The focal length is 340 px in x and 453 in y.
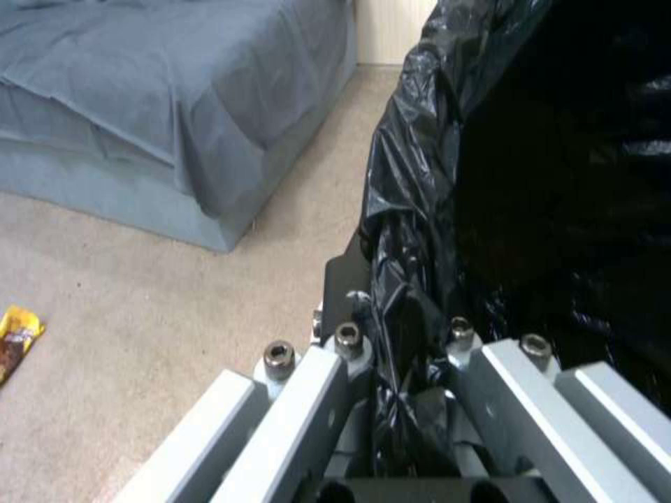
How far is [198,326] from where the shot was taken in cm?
61.7

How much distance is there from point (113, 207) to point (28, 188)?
1.269 ft

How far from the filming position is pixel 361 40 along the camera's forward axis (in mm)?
1122

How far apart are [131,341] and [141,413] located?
131 mm

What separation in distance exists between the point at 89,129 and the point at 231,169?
279mm

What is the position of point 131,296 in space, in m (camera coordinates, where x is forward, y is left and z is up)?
(0.693, 0.414, -0.062)

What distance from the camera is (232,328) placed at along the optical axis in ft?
1.978

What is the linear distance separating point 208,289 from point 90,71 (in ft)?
1.154

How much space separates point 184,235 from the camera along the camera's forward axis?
743mm

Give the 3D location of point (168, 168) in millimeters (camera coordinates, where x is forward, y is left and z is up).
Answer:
(626, 305, 120)

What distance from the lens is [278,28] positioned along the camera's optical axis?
0.681 meters

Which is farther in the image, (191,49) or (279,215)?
(279,215)

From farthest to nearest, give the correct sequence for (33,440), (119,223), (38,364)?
1. (119,223)
2. (38,364)
3. (33,440)

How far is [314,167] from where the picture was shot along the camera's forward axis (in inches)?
33.92

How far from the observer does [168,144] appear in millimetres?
556

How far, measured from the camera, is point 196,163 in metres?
0.558

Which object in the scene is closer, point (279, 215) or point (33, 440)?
point (33, 440)

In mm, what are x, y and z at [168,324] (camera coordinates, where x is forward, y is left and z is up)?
(631, 308, -95)

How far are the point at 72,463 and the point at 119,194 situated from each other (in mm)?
431

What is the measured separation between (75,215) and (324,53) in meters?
0.734

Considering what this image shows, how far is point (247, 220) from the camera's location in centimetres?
74.7

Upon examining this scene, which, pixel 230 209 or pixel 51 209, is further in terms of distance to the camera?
pixel 51 209

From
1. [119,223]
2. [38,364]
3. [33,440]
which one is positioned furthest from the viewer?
[119,223]
